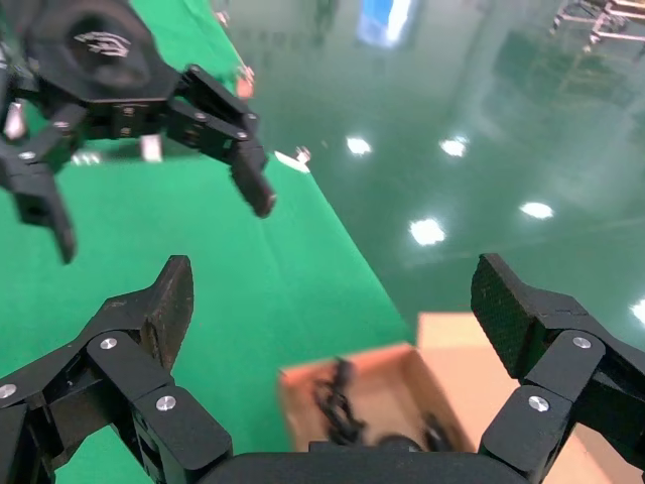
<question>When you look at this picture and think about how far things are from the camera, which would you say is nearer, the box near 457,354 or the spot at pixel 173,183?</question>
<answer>The box near 457,354.</answer>
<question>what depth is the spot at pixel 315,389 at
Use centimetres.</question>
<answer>50.4 centimetres.</answer>
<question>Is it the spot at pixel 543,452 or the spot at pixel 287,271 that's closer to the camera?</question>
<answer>The spot at pixel 543,452.</answer>
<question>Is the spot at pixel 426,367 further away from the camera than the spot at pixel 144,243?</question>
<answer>No.</answer>
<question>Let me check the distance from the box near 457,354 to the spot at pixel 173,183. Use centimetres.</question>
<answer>52.1 centimetres.</answer>
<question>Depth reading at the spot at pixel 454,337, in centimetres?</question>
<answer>59.1 centimetres.</answer>
